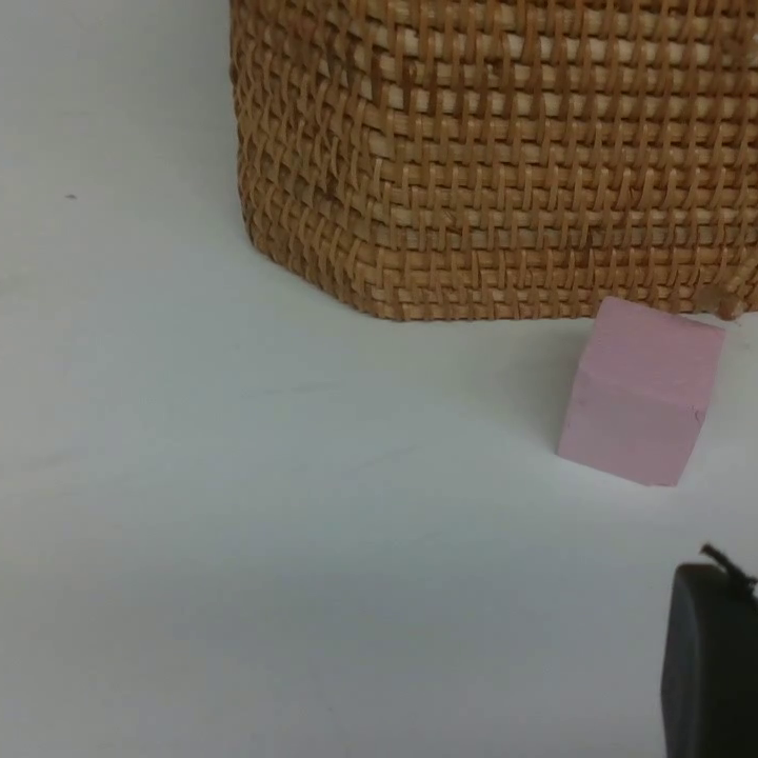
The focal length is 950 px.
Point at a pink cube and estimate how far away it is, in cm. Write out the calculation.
Position in the image: (650, 356)
Endpoints: (617, 475), (665, 312)
Span in the image = sqrt((665 - 617)^2 + (475 - 312)^2) = 170 px
True span ≈ 4.7 cm
Depth = focal length * true span / span in the image = 950 * 4.7 / 170 = 26.3 cm
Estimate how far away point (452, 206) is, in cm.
27.1
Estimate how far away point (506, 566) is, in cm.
24.2
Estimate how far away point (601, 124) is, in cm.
25.8
